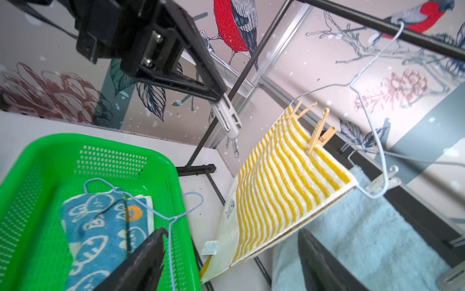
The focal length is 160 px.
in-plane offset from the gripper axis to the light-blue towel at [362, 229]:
23.7 cm to the right, 17.5 cm down.
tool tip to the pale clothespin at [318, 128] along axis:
18.8 cm.
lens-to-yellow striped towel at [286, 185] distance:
29.4 cm.
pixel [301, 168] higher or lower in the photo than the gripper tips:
Higher.
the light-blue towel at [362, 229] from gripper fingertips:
32.6 cm.
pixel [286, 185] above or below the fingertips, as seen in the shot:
Above.
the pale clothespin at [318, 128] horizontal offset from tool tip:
14.2 cm to the right.
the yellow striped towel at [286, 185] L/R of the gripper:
Right.
